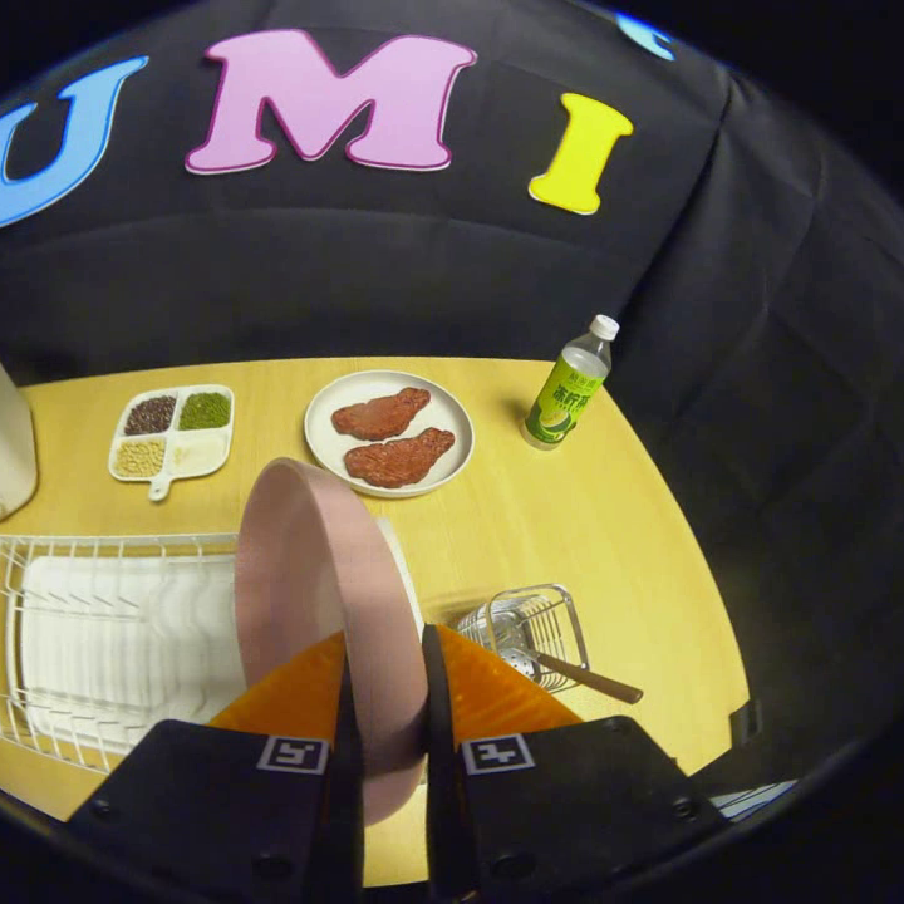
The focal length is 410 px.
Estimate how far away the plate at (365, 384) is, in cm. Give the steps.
Real size ≈ 20.0 cm
Opposite edges: (305, 434), (472, 434)
Size in pixels = 472 - 305 = 167 px
Depth = focal length * real size / size in pixels = 410 * 20.0 / 167 = 49.1 cm
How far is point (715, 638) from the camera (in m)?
0.371
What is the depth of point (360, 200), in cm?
43.3
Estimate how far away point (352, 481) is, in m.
0.425
